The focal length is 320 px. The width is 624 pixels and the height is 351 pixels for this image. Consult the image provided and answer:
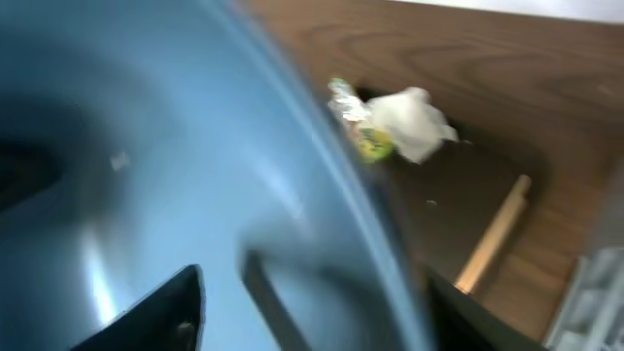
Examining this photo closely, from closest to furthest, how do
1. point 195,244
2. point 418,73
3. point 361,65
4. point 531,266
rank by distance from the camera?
1. point 195,244
2. point 531,266
3. point 418,73
4. point 361,65

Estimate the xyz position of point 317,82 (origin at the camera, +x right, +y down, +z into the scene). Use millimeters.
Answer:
(14, -158, 548)

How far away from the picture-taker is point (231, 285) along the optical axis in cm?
11.8

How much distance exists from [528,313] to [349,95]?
1.095 feet

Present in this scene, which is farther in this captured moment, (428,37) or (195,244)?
(428,37)

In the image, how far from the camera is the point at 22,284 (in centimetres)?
14.2

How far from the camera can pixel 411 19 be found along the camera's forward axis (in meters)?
0.52

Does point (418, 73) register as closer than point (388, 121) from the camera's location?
No

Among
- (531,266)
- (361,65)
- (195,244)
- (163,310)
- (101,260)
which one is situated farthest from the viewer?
(361,65)

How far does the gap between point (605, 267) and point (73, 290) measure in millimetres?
380

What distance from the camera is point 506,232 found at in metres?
0.36

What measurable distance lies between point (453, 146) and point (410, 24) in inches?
9.20

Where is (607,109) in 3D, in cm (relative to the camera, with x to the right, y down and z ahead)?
(35.1, -7.5, 36.9)

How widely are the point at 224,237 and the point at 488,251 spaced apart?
1.131 ft

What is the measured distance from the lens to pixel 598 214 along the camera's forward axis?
33.7 cm

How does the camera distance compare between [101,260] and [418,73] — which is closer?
[101,260]

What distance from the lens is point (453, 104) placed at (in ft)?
1.45

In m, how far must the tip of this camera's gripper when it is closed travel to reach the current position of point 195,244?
0.06

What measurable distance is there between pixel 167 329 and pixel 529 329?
38.7cm

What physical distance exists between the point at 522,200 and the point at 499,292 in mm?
109

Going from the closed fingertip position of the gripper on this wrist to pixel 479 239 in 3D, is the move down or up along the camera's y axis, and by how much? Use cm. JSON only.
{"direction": "down", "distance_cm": 4.2}

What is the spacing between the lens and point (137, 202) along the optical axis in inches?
5.33

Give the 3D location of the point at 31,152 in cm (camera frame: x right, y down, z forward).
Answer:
(-11.8, -0.9, 13.3)

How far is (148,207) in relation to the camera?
0.438 ft

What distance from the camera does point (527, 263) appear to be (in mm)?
345

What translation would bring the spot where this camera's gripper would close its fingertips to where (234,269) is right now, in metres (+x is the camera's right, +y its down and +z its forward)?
(-0.027, 0.000, 0.021)

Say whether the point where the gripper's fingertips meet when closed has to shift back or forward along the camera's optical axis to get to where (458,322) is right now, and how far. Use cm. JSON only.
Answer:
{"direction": "back", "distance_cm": 3.1}
